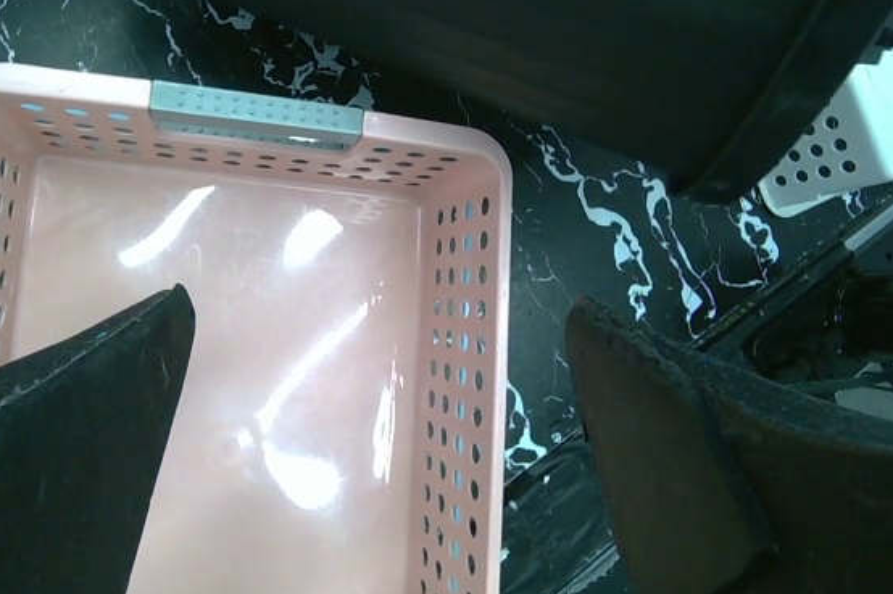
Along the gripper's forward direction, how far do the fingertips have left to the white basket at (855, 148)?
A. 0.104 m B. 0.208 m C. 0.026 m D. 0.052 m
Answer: B
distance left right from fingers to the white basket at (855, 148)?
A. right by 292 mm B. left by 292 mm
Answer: A
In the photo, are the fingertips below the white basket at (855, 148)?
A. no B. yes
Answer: B
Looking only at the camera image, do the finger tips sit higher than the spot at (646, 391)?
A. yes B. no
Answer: A
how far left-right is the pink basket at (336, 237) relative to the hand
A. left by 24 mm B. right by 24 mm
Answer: A
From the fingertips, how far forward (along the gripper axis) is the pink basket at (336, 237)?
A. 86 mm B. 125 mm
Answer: B
